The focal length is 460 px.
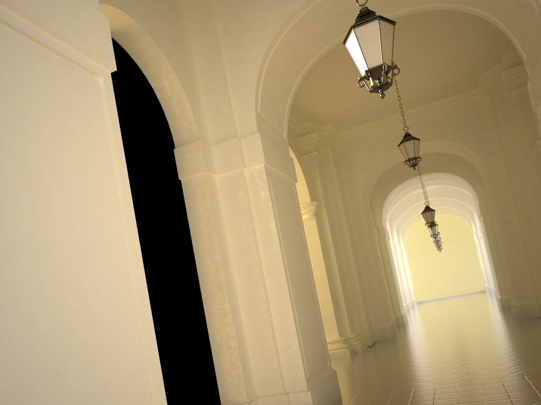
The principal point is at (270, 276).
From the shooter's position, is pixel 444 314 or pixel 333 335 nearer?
pixel 333 335

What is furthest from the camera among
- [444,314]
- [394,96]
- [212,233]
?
[444,314]

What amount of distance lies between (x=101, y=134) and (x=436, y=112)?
1253 centimetres

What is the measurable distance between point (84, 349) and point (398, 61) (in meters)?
10.3

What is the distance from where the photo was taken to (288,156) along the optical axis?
748 cm

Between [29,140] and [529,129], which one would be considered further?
[529,129]

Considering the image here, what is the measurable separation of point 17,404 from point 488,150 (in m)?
13.8

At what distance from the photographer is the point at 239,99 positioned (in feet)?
21.4

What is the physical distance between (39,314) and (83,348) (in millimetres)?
351

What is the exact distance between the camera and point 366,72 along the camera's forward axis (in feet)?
13.9

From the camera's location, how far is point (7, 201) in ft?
7.91

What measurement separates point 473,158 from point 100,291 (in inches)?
536

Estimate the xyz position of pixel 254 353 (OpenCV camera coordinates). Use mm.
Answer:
(-220, 1053, 6327)

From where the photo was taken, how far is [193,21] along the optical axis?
21.9ft

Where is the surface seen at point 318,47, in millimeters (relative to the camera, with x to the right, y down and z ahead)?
(758, -3590, 7258)

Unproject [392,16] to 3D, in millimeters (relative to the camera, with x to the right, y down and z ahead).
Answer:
(1859, -3969, 7062)

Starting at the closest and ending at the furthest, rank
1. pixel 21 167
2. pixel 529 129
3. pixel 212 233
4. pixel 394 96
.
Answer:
pixel 21 167 → pixel 212 233 → pixel 529 129 → pixel 394 96

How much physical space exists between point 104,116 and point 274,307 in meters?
3.62

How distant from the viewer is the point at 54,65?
2.94 m

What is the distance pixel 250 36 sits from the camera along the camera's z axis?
6.46m

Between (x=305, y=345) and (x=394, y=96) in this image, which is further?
(x=394, y=96)

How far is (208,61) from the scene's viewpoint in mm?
6583

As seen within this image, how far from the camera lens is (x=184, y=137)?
637cm
